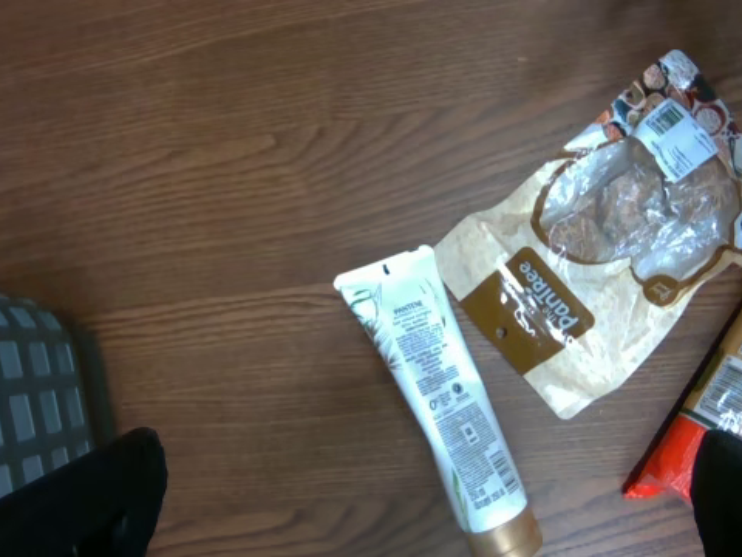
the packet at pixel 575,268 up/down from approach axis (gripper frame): down by 0.068m
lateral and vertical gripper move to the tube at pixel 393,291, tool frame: left by 0.019m; down by 0.087m
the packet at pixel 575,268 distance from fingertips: 0.264m
